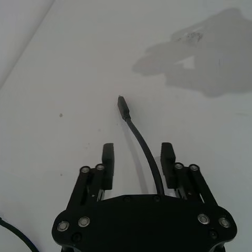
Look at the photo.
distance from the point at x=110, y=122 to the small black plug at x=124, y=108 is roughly 1.3 inches
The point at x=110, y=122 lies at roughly 9.7 inches from the camera.
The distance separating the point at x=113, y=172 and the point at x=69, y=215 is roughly 2.0 inches.
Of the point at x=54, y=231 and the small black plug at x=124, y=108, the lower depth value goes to the point at x=54, y=231.
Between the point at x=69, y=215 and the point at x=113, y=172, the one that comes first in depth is the point at x=69, y=215.
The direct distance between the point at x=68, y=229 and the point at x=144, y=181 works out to 4.6 inches.
